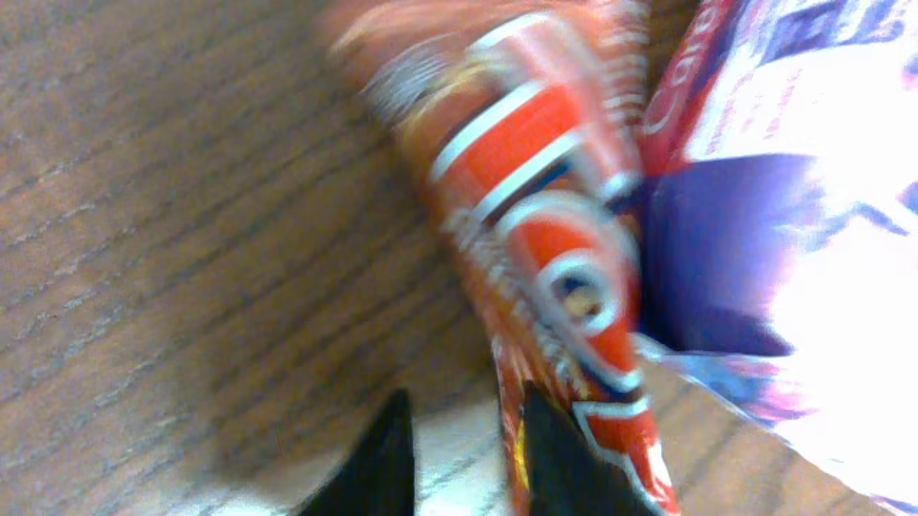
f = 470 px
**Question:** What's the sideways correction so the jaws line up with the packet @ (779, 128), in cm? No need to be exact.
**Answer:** It comes to 4 cm right.

